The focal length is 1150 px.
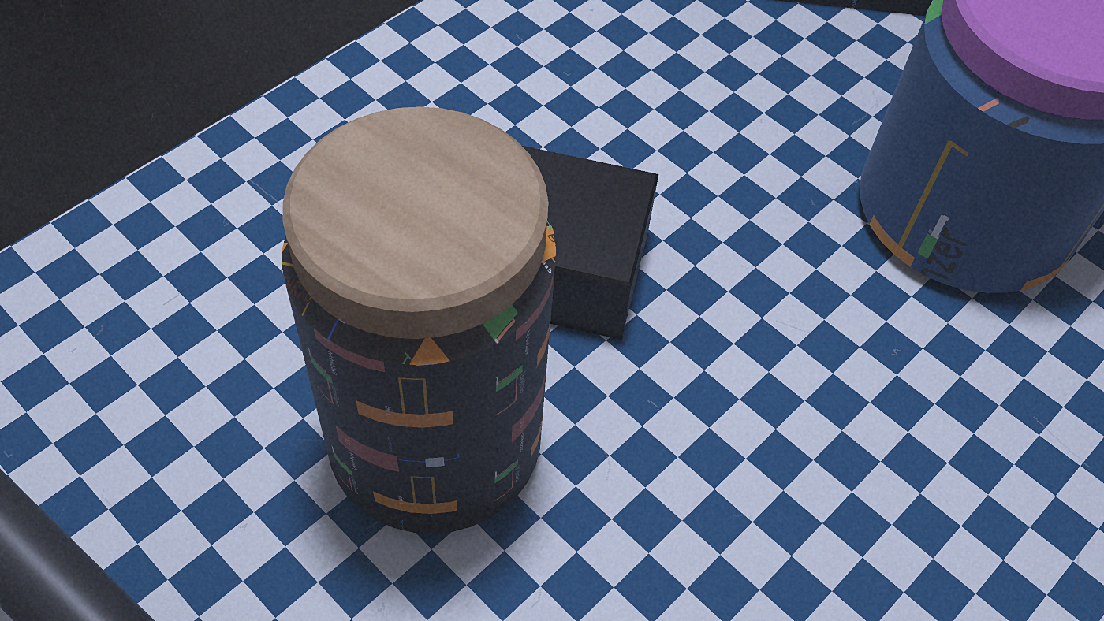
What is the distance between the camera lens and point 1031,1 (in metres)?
0.35

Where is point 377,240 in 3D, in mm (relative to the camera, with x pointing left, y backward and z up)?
(40, -262, 16)

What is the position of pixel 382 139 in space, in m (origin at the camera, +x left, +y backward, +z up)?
(0.041, -0.279, 0.042)

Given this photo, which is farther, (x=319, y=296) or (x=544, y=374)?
(x=544, y=374)

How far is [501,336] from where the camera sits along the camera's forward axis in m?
0.27

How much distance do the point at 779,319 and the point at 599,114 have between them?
0.11 metres

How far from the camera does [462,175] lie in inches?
10.80

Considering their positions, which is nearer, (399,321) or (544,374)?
(399,321)

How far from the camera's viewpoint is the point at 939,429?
1.258ft

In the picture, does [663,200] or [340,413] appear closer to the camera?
[340,413]

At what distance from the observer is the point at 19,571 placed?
27.2 cm

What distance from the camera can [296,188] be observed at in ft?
0.88

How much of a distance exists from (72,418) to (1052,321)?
0.34 meters

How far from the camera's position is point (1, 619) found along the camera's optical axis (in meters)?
0.33

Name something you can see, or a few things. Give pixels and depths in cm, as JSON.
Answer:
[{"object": "jar", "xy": [423, 311], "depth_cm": 25.4}]

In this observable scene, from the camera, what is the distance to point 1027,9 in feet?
1.14

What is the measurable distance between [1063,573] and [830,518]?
7.3 centimetres

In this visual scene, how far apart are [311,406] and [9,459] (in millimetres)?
94
